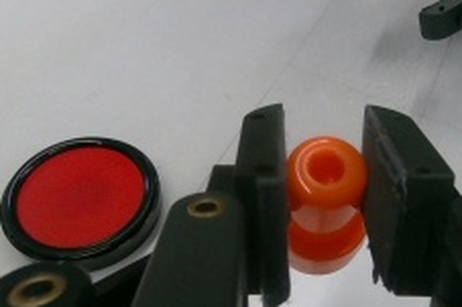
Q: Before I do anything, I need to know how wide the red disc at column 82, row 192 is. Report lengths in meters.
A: About 0.055 meters.
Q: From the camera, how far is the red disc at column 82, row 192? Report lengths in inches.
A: About 8.0 inches.
